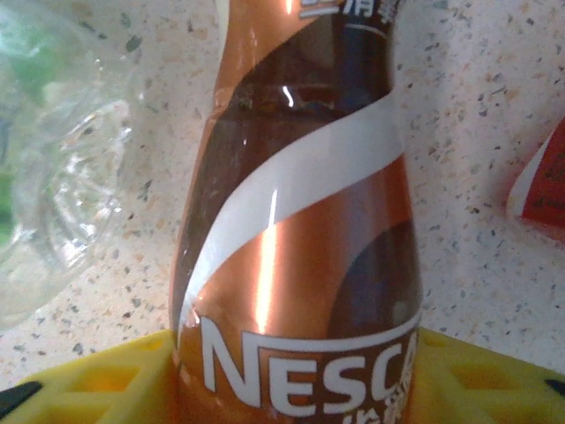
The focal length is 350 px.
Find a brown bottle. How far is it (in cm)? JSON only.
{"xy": [297, 298], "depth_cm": 5.5}
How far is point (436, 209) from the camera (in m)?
0.111
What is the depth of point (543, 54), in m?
0.101
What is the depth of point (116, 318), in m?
0.112
